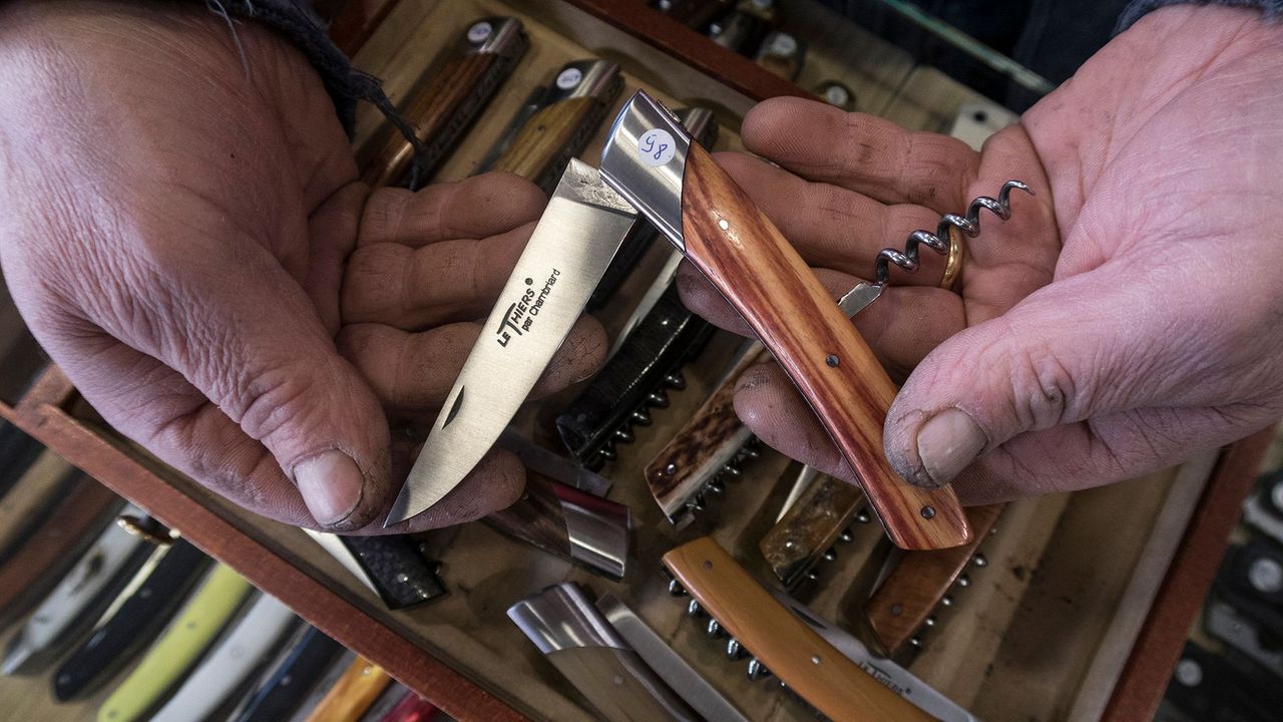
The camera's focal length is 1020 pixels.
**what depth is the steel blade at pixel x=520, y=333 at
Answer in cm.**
22.7 centimetres

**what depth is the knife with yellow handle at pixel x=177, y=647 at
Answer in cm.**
28.4 centimetres

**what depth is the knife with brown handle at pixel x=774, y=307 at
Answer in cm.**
21.7 centimetres

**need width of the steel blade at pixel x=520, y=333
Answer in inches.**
0.6 inches

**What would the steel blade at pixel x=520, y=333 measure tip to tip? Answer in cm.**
9.0 centimetres

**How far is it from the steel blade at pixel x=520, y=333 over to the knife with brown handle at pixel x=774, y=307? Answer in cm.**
5.6 centimetres

